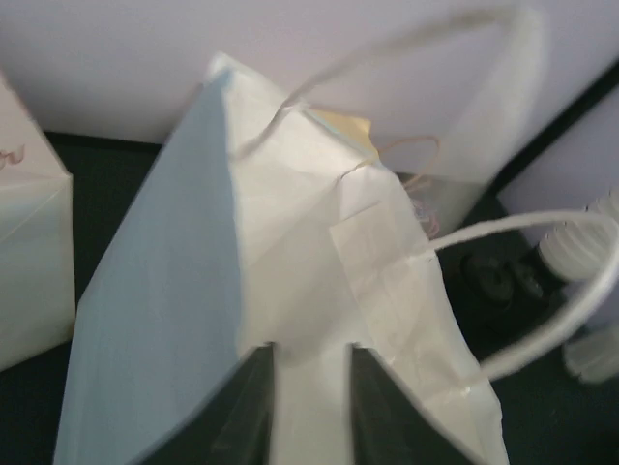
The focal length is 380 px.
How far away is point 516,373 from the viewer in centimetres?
54.5

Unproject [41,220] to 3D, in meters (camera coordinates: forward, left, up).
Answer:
(0.213, 0.154, 0.008)

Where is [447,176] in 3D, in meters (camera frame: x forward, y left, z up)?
(0.821, -0.295, 0.126)

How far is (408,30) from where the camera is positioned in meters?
0.514

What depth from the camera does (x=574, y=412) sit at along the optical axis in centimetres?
54.3

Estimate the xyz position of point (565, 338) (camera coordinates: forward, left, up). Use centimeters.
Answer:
(62.4, -42.3, -17.3)

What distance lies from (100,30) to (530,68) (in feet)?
2.122

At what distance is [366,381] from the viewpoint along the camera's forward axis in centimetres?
7.2

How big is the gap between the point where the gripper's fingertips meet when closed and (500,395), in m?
0.515

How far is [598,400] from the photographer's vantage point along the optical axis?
0.579 metres

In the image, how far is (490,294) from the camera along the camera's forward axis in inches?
18.66

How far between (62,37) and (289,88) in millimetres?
271

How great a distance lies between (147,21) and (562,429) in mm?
732

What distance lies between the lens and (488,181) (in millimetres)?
887

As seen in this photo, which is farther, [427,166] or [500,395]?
[427,166]

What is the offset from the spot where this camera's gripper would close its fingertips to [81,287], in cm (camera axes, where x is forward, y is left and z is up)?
(27.6, 22.7, -1.9)

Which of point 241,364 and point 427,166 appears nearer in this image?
point 241,364

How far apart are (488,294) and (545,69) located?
44.4cm

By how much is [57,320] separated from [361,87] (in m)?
0.484

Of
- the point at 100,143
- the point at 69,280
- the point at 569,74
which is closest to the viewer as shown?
the point at 69,280

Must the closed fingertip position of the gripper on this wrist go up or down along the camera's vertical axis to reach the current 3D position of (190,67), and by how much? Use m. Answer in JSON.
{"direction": "up", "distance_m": 0.240}

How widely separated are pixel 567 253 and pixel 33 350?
26.31 inches

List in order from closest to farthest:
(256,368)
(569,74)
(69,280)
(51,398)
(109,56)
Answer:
(256,368) → (69,280) → (51,398) → (109,56) → (569,74)

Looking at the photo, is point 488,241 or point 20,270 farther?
point 488,241

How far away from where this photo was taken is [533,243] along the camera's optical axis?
818mm

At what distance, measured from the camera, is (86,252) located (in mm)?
395

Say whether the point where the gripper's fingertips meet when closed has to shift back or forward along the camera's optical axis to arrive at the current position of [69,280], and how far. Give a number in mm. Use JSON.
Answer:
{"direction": "forward", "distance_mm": 178}
